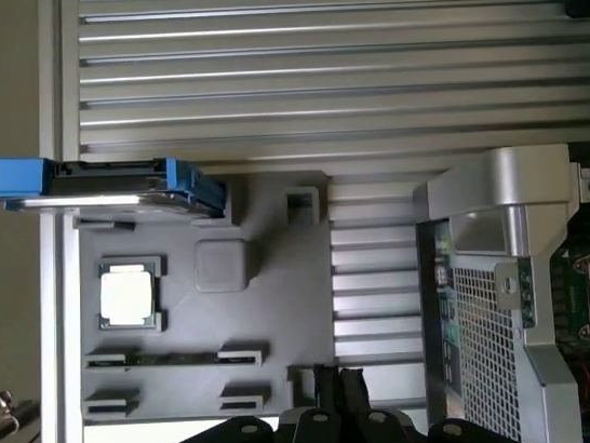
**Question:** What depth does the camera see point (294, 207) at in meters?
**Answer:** Looks like 0.361 m.

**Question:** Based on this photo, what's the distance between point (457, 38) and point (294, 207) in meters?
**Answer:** 0.220 m

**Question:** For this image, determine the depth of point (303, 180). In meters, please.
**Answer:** Looks like 0.375 m.

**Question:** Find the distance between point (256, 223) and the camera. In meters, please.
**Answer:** I'd estimate 0.370 m.

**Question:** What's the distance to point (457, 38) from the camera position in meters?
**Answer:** 0.388 m.

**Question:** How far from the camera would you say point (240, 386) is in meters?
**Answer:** About 0.360 m.

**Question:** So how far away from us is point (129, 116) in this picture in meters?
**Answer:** About 0.387 m.

